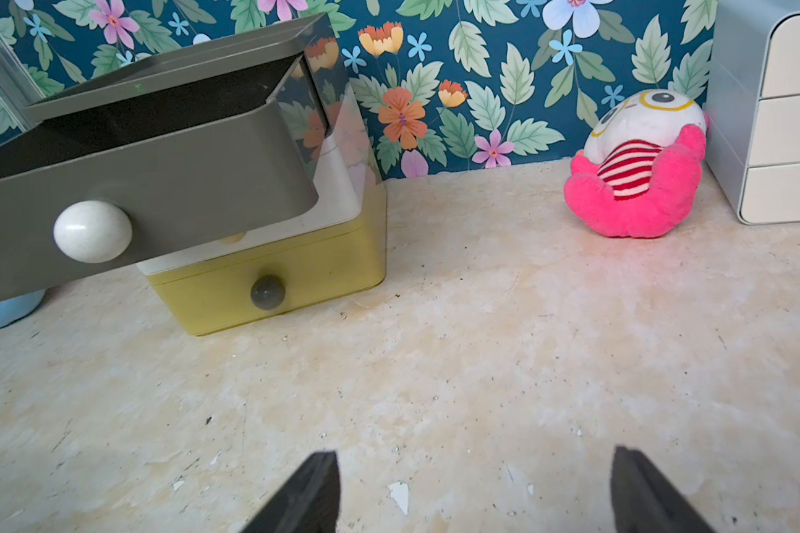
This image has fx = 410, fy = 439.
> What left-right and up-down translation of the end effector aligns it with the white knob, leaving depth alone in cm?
left by 18.2 cm, up by 0.1 cm
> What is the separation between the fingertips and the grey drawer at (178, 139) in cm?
20.3 cm
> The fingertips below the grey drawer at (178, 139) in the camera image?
yes
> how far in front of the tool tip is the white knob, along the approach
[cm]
11.7 cm
